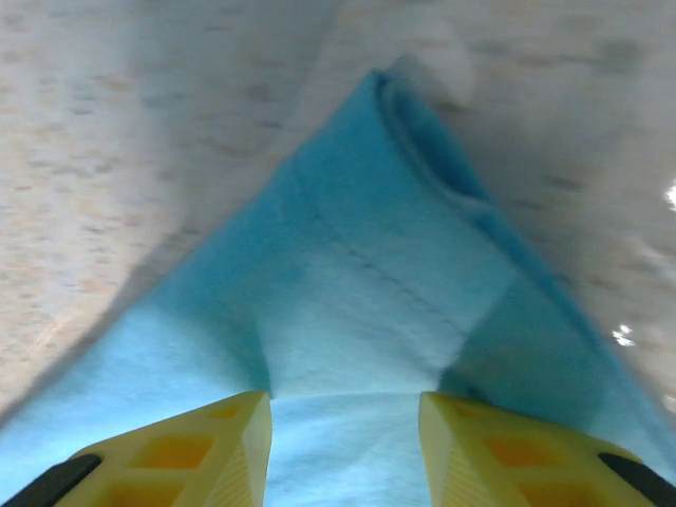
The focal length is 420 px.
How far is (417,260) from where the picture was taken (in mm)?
72

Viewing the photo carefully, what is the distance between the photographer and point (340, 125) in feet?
0.218

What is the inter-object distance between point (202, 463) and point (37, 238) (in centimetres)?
8.9

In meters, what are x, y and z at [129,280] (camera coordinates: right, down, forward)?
(-0.056, 0.006, 0.109)

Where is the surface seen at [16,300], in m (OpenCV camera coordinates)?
(-0.107, 0.014, 0.136)

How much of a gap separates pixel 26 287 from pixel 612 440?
6.31 inches

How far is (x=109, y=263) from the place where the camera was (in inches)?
4.25

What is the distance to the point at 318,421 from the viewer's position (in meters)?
0.109

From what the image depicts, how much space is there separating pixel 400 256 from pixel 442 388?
1.27 inches

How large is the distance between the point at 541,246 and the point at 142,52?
0.250 feet

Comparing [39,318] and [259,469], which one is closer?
[259,469]

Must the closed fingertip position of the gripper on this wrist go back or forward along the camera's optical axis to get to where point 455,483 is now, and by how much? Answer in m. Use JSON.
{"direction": "back", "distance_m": 0.024}

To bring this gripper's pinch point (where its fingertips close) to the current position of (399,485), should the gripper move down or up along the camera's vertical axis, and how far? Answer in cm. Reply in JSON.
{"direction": "down", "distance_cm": 2.8}

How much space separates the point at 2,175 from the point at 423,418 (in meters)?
0.119

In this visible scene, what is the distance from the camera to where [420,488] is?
0.111m

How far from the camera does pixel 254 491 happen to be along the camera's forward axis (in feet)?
0.254

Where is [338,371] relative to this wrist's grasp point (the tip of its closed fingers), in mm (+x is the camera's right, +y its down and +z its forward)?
(-2, -9, 0)

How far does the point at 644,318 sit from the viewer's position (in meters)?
0.066

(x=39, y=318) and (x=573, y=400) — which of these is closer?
(x=573, y=400)

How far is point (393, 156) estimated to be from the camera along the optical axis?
65 millimetres

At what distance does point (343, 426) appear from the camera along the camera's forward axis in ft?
0.349

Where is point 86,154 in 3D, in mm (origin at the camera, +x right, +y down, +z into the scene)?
(-56, -23, 90)

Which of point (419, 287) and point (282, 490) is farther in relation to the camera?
point (282, 490)

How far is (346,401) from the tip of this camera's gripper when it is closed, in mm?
8

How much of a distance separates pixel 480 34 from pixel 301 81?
0.027 metres

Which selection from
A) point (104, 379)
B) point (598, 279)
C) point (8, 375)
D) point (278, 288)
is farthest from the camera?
point (8, 375)

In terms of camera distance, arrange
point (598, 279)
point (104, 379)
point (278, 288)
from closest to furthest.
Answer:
point (598, 279), point (278, 288), point (104, 379)
